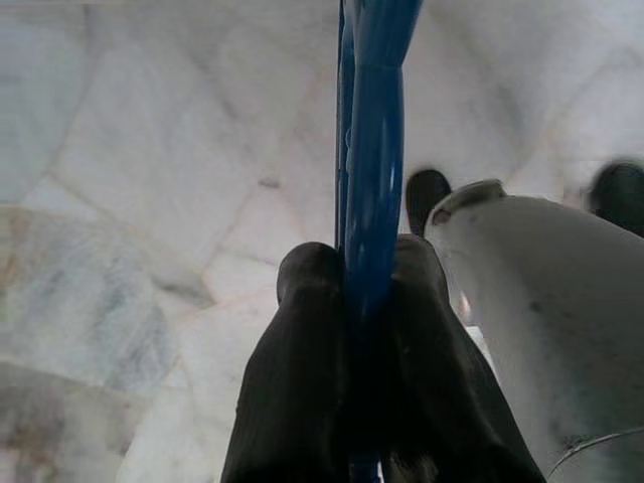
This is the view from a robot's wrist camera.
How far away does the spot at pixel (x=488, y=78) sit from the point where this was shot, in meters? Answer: 0.555 m
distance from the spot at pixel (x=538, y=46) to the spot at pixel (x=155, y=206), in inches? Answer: 24.3 in
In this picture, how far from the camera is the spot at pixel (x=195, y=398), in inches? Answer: 29.9 in
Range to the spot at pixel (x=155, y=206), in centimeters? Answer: 67.5 cm
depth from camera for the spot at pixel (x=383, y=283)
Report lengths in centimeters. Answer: 6.9 cm
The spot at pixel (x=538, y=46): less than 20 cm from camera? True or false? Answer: false
